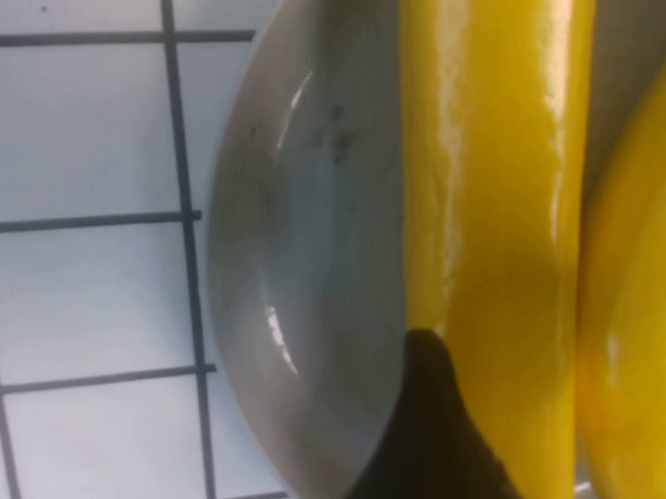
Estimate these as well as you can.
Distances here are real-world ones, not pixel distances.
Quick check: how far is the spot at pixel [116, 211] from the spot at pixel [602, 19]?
122mm
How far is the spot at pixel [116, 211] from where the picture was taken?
150mm
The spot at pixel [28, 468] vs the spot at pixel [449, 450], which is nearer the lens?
the spot at pixel [449, 450]
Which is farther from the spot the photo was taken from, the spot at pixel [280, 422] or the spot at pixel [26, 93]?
the spot at pixel [280, 422]
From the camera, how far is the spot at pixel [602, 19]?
148mm
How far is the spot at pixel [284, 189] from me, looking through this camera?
150mm
